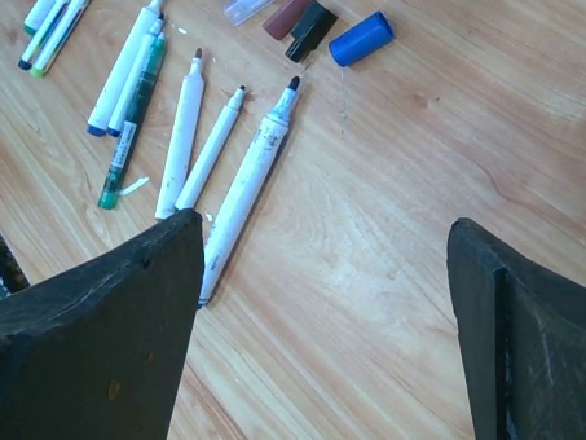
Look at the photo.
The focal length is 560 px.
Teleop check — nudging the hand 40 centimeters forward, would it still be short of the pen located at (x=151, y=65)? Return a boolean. false
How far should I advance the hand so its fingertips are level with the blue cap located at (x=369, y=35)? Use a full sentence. The blue cap located at (x=369, y=35) lies ahead of the gripper tips, along the gripper axis, by 0.143 meters.
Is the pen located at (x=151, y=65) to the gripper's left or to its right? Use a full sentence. For alignment with the pen located at (x=151, y=65), the direction of travel is left.
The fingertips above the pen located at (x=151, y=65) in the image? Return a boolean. False.
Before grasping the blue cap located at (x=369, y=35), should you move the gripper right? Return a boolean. true
